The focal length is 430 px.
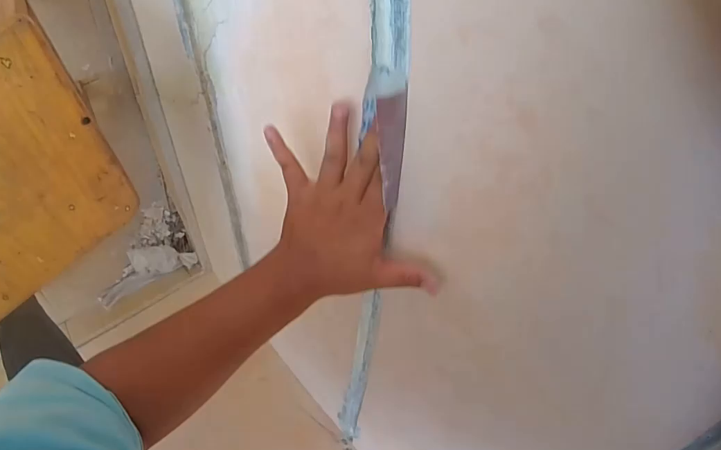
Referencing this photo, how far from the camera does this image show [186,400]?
304 mm

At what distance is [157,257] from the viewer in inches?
41.29

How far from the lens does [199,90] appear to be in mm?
578

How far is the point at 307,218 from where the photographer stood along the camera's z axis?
1.177ft

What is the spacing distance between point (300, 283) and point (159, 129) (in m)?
0.673

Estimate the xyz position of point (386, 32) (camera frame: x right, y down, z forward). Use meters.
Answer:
(0.024, -0.134, 0.281)

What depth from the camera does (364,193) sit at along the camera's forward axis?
1.135 ft

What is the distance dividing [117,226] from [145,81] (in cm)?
43.7

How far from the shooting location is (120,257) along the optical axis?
101.0cm

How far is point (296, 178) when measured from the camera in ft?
1.205

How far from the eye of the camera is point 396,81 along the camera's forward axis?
30.6 cm

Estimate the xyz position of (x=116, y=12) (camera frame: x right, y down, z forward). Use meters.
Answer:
(-0.438, -0.418, 0.643)

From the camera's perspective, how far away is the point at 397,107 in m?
0.291

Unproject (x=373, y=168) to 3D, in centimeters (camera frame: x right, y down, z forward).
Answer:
(1.1, -4.4, 33.9)
